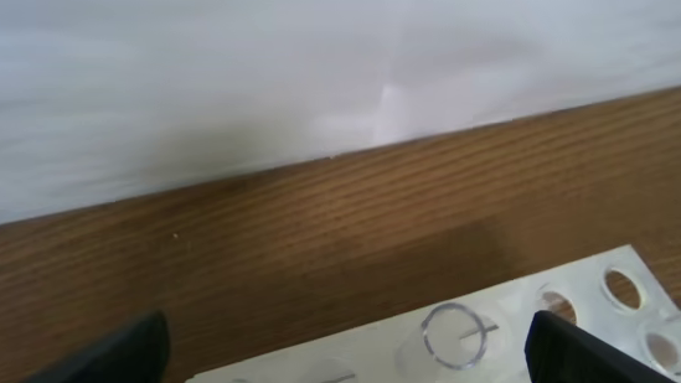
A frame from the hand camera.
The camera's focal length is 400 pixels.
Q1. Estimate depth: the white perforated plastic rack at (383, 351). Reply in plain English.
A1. Looks like 0.141 m.

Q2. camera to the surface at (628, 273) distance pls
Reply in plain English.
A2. Looks like 0.160 m.

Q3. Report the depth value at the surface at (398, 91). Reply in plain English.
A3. Roughly 0.265 m from the viewpoint.

